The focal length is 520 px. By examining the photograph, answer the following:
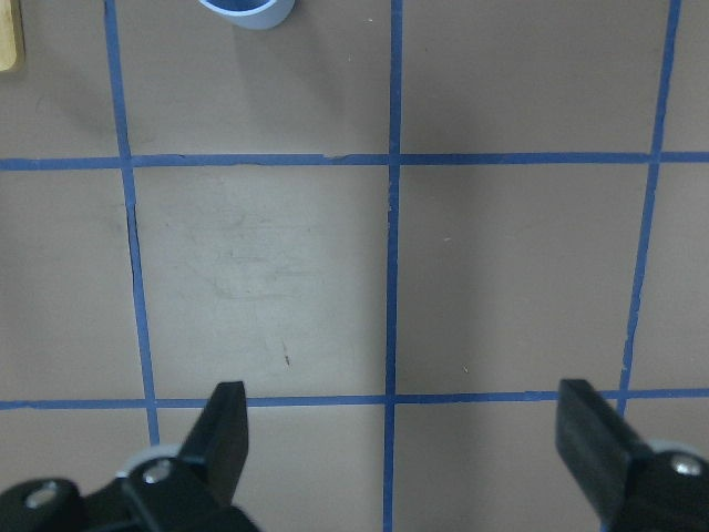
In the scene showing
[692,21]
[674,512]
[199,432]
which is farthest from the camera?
[692,21]

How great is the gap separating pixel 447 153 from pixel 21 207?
38.8 centimetres

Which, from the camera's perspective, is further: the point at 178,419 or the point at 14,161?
the point at 178,419

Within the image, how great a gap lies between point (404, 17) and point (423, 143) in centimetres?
10.6

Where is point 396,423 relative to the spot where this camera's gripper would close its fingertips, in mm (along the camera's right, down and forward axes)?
(22, 125, 372)

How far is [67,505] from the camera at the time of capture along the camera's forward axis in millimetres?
92

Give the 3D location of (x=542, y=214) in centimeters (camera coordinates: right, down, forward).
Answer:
(16.7, -4.6, 48.4)

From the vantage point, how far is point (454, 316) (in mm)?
506

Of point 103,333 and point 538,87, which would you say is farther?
point 103,333

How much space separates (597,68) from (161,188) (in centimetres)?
40.2

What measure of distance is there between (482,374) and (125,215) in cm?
37.3

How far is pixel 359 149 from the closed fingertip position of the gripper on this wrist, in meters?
0.337

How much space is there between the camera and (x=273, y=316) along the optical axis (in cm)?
50.0

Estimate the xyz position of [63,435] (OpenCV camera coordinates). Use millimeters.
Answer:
(-303, 173, 523)

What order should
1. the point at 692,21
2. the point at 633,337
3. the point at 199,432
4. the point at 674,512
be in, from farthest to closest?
the point at 633,337 > the point at 692,21 > the point at 199,432 > the point at 674,512

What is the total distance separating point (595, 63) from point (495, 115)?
0.096 m

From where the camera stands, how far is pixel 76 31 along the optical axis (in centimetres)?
43.5

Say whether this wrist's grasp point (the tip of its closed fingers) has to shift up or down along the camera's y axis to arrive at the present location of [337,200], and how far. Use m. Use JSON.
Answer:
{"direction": "up", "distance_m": 0.097}

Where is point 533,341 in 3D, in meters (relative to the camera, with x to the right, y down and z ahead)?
(0.169, 0.077, 0.514)

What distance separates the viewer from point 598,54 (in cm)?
45.2

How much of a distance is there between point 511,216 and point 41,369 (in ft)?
1.564

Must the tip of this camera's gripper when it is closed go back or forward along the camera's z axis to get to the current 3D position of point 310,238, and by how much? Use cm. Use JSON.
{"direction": "forward", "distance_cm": 32.4}

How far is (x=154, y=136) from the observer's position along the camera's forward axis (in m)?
0.457

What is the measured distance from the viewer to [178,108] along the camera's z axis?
1.483ft

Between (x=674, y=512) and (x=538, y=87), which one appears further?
(x=538, y=87)

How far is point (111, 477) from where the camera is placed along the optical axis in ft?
1.758

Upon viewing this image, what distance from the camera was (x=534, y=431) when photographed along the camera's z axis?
538 millimetres
